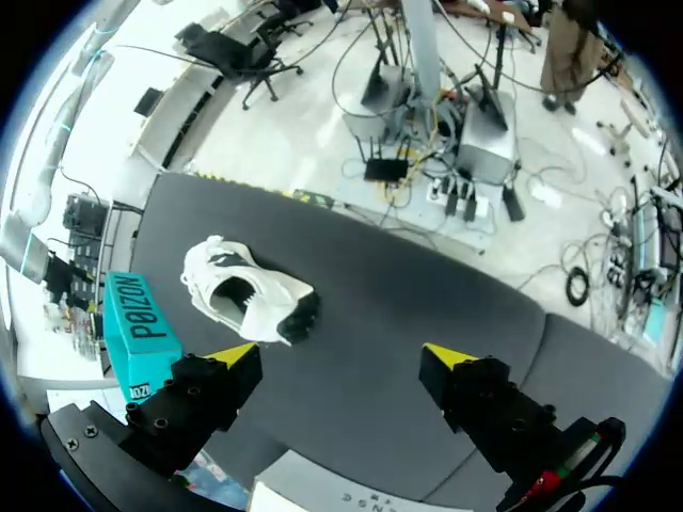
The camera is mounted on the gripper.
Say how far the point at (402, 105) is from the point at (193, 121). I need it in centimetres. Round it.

302 cm

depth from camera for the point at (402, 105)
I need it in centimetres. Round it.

77 cm

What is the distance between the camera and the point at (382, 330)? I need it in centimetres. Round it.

28 cm

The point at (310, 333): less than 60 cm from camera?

yes

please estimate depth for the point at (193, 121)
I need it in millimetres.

2177 mm

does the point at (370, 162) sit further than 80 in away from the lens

no

